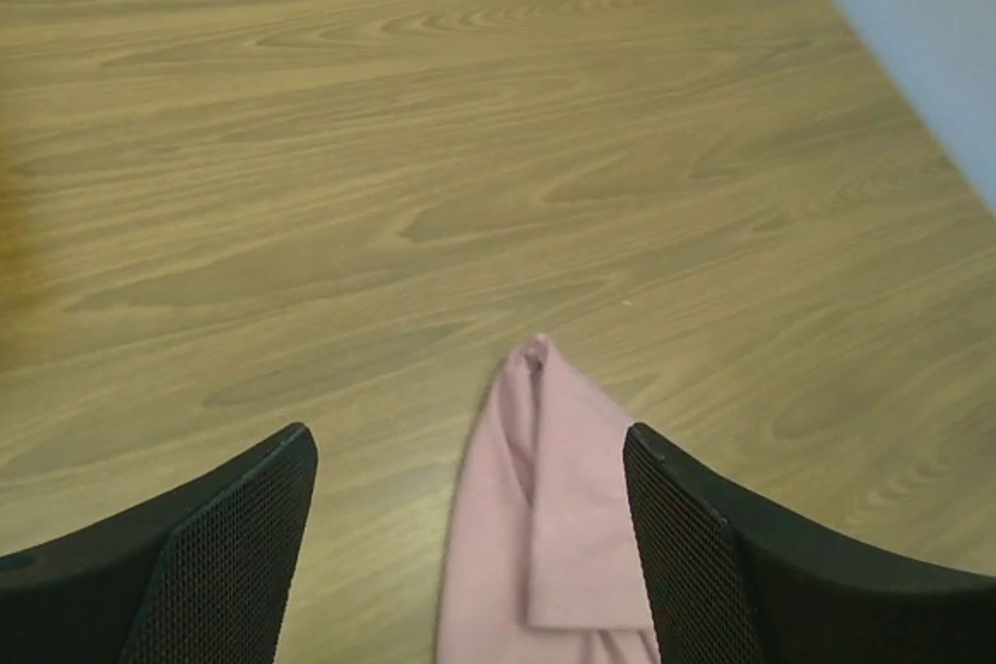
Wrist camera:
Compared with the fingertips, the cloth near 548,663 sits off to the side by 3.4 centimetres to the right.
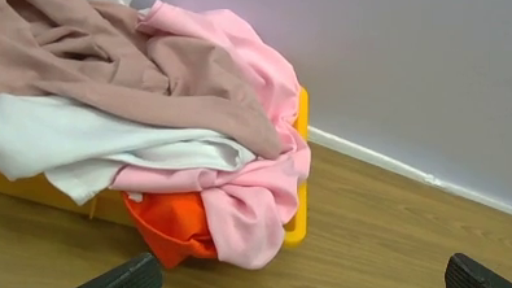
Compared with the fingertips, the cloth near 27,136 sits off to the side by 20.9 centimetres to the left.
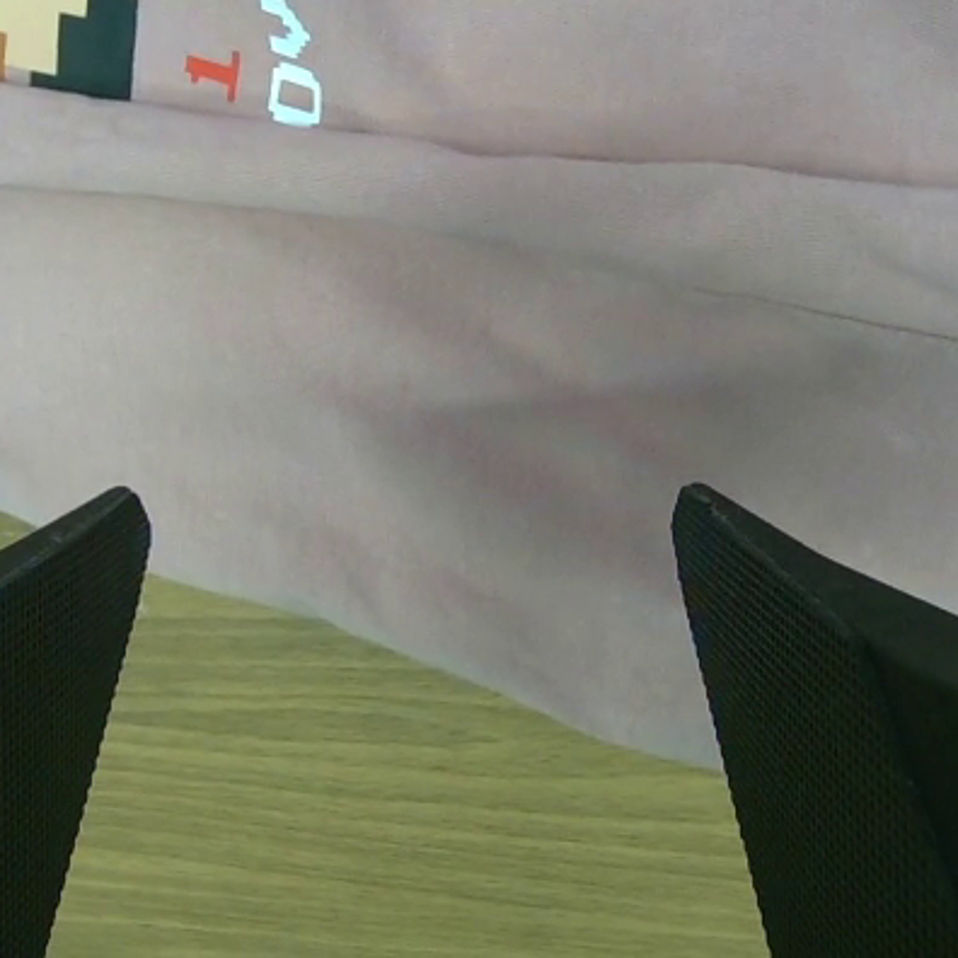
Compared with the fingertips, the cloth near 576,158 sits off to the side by 3.3 centimetres to the right.
